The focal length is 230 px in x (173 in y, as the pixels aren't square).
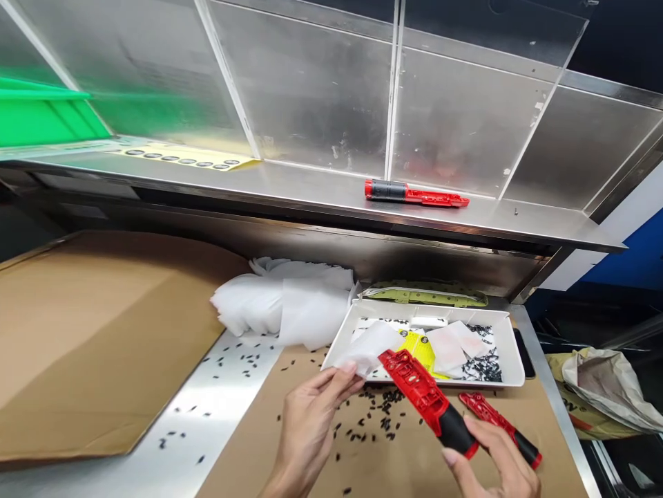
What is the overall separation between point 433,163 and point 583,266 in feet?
1.75

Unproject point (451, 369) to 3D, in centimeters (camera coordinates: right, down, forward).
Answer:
(22.1, 32.9, 41.1)

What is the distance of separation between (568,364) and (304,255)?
2.956ft

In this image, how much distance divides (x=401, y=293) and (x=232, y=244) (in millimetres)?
462

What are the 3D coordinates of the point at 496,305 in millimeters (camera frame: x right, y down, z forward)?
(473, 241, 573)

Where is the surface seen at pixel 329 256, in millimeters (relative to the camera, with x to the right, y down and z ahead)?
(-4, 26, 670)

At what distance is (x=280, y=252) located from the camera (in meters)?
0.72

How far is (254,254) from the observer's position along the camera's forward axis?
2.480ft

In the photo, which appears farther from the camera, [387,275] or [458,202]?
[387,275]

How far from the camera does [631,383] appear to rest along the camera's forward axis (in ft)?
1.37

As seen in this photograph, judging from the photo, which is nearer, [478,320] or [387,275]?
[478,320]

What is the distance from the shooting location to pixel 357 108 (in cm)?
35.2

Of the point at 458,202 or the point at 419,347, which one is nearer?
the point at 458,202

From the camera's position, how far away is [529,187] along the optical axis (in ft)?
1.04

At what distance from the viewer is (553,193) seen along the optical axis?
0.30 meters

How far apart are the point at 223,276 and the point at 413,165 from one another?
55.9 centimetres

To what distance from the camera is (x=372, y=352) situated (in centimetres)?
28.9

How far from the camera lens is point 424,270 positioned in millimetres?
655

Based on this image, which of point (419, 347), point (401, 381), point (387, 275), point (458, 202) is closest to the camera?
point (401, 381)

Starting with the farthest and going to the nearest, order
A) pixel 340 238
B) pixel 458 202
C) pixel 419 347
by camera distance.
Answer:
pixel 340 238, pixel 419 347, pixel 458 202

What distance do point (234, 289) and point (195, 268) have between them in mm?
108

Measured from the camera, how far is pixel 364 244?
1.942 feet

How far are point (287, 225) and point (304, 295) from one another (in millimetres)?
213
